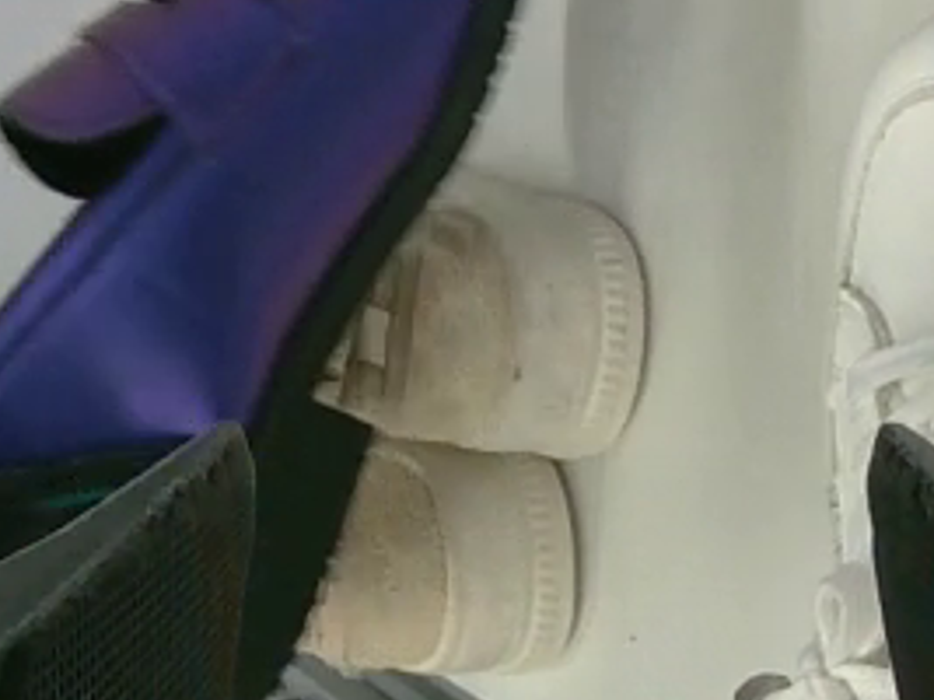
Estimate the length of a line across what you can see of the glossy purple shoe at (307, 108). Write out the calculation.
Physical size ≈ 8.1 cm
Endpoints: (135, 1), (432, 185)
Size in pixels = √((432 − 135)² + (185 − 1)²) = 349 px
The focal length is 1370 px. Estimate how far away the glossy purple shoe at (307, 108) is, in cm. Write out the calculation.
Depth = focal length × physical size / size in pixels = 1370 × 8.1 / 349 = 31.8 cm
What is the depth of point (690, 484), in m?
0.397
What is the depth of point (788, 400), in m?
0.364
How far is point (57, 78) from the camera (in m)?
0.309
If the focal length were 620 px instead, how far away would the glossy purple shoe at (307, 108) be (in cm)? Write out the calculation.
Depth = focal length × physical size / size in pixels = 620 × 8.1 / 349 = 14.4 cm
